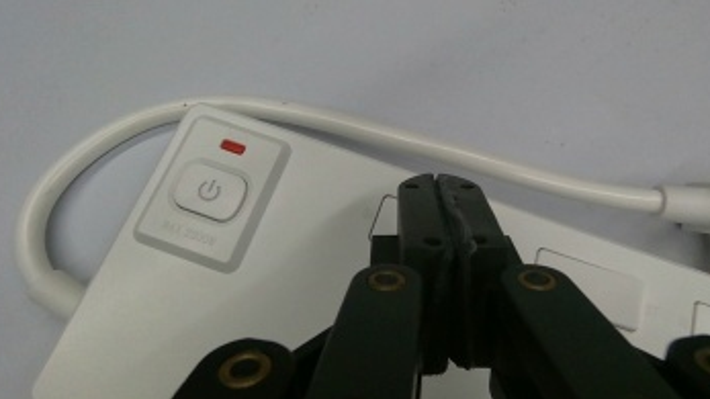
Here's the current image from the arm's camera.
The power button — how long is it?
1.8 cm
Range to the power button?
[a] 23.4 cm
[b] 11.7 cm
[b]
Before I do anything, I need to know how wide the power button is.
1.3 cm
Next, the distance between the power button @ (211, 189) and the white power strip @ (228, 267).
2.1 cm
